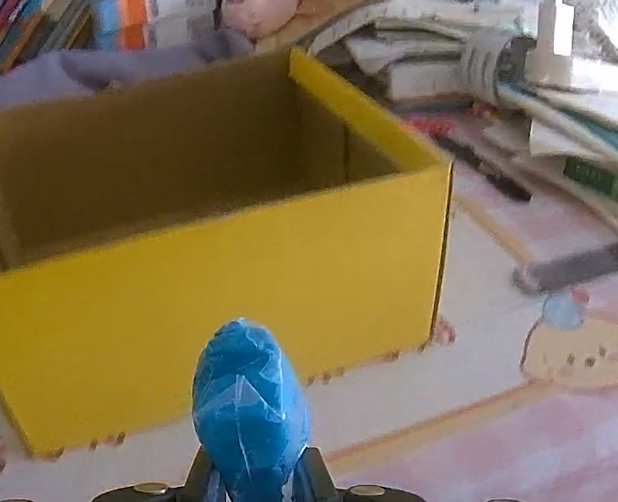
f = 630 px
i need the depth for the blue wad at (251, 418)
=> 11.5 centimeters.
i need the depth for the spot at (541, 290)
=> 41.0 centimeters.
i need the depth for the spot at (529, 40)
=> 56.9 centimeters.
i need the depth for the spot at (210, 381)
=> 12.4 centimeters.
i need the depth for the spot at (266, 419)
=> 11.5 centimeters.
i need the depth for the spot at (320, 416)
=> 32.9 centimeters.
